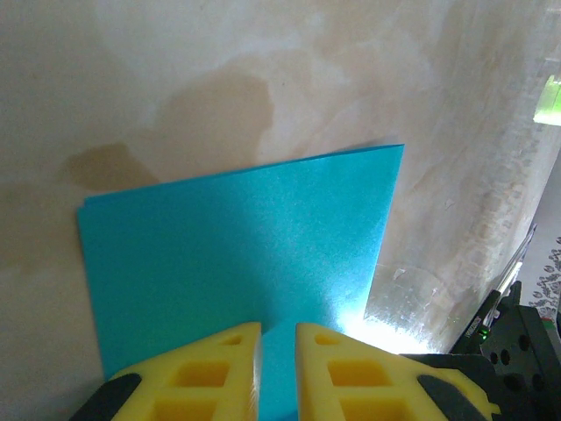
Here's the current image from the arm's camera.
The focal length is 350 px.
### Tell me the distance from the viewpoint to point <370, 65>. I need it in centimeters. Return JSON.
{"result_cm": 9.1}

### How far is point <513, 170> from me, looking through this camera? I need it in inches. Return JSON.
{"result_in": 11.3}

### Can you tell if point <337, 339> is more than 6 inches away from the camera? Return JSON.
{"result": false}

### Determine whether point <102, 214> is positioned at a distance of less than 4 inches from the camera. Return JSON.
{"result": true}

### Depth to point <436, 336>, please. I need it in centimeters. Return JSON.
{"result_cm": 28.8}

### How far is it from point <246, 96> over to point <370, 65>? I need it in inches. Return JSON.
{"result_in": 1.7}

